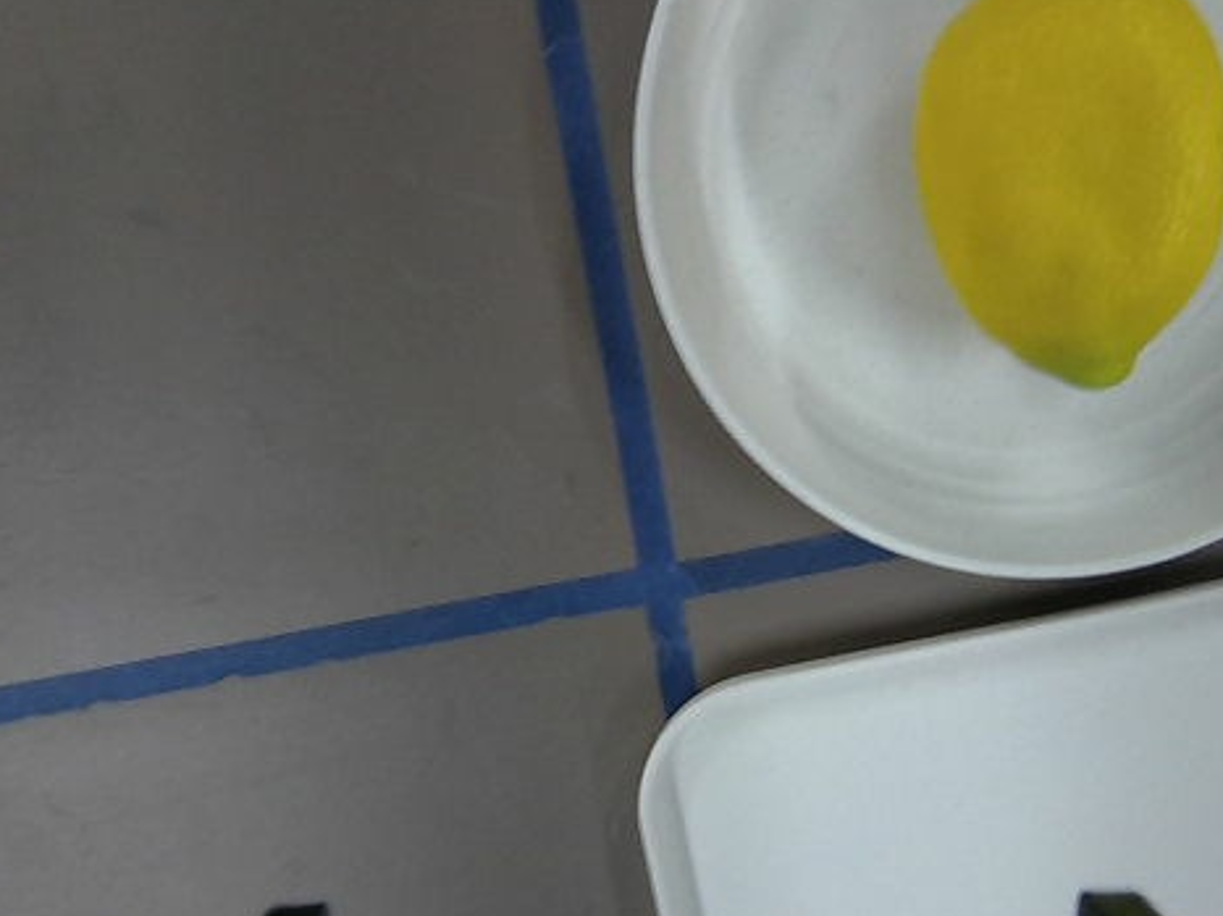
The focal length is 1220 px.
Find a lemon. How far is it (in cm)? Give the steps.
Position in the image: (1077, 101)
Endpoints: (923, 82), (1221, 231)
Apparent size = √((1221 - 923)² + (231 - 82)²) = 333 px
True size ≈ 6.7 cm
Depth = focal length · true size / apparent size = 1220 · 6.7 / 333 = 24.5 cm
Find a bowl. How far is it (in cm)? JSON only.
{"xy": [825, 337], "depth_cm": 30.0}
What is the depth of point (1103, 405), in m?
0.303
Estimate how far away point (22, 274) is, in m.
0.300
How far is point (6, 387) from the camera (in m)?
0.305
